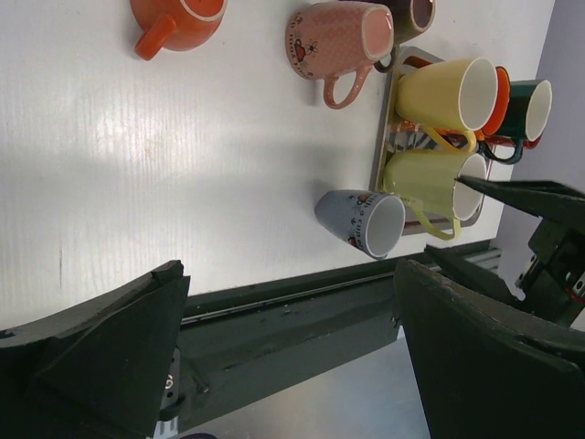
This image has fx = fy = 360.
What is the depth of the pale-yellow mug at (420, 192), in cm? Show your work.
True span: about 12.4 cm
Endpoints: (383, 188), (482, 199)
Apparent span = sqrt((482 - 383)^2 + (199 - 188)^2) = 100 px
Depth = focal length * true span / apparent span = 360 * 12.4 / 100 = 44.6 cm
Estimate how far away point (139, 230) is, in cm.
30.8
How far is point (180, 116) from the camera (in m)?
0.306
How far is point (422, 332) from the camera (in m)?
0.117
